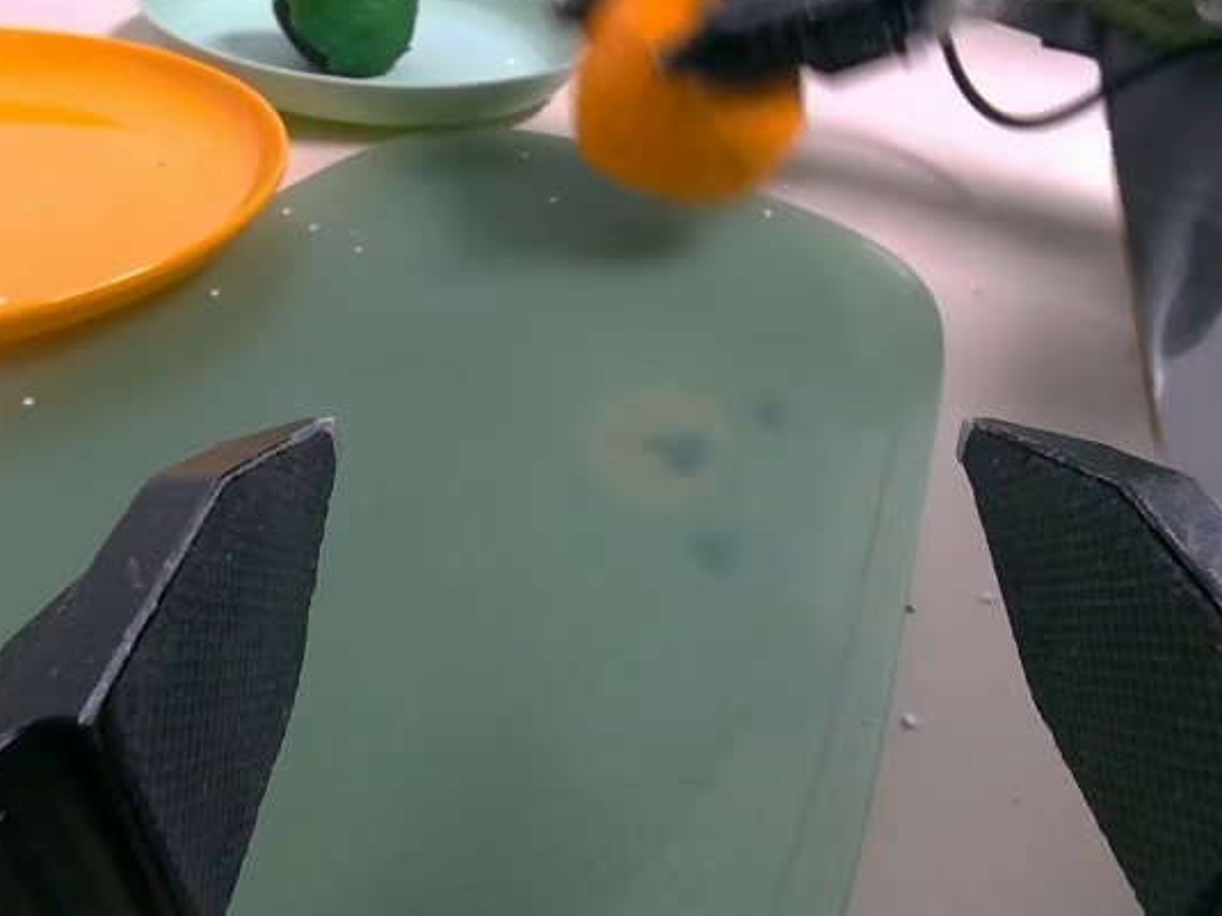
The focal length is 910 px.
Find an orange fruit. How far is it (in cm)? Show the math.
Location: (677, 138)
Edges: (582, 72), (801, 104)
Apparent size = √((801 − 582)² + (104 − 72)²) = 221 px
Real size ≈ 7.0 cm
Depth = focal length × real size ÷ apparent size = 910 × 7.0 ÷ 221 = 28.8 cm
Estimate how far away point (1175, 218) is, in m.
0.88
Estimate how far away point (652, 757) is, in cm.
15.7
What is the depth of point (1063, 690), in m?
0.08
